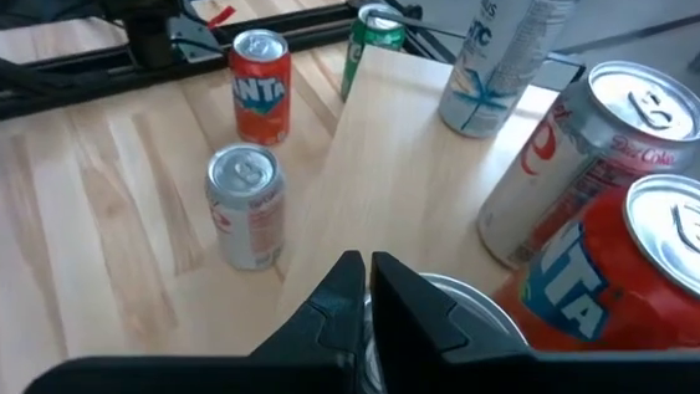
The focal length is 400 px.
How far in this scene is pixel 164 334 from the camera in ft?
1.13

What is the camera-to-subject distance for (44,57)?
0.53 metres

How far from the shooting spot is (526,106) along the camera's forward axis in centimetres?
37.7

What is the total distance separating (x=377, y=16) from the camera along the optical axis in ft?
1.55

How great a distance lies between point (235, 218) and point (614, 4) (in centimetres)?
333.9

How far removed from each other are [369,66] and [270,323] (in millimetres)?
254

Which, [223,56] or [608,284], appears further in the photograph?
[223,56]

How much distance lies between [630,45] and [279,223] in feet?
9.45

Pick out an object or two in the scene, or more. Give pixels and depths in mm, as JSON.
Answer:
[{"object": "green can", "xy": [369, 30], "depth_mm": 462}, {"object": "silver can", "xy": [246, 208], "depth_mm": 307}, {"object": "red Fanta can", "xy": [599, 276], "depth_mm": 145}]

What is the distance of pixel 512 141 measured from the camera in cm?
34.1

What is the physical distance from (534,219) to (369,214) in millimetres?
101

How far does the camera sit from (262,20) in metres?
0.62

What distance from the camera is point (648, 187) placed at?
15.3 cm

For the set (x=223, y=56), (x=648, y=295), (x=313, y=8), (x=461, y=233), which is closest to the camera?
(x=648, y=295)

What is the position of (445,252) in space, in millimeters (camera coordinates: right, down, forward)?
(63, 37, 267)

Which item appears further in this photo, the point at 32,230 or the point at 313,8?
the point at 313,8

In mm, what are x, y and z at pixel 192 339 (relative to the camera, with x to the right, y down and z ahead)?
(-139, 125, 347)

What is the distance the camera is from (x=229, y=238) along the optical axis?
0.34 m
